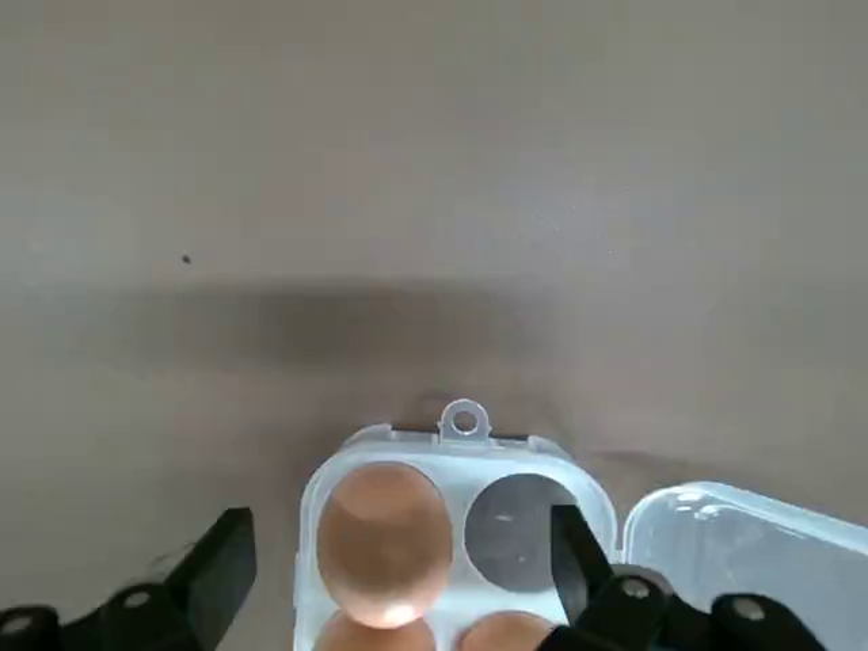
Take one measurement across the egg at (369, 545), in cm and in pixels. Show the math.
Actual size ~ 4.1 cm
Endpoints: (316, 545), (452, 545)
Size in the image = 452 - 316 = 136 px
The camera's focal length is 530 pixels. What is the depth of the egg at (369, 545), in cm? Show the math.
Distance from the camera = focal length * actual size / size in the image = 530 * 4.1 / 136 = 16.0 cm
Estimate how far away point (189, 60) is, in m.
0.196
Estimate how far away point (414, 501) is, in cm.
16.3
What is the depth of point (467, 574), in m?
0.176
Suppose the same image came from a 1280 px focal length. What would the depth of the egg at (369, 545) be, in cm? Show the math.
Distance from the camera = focal length * actual size / size in the image = 1280 * 4.1 / 136 = 38.6 cm
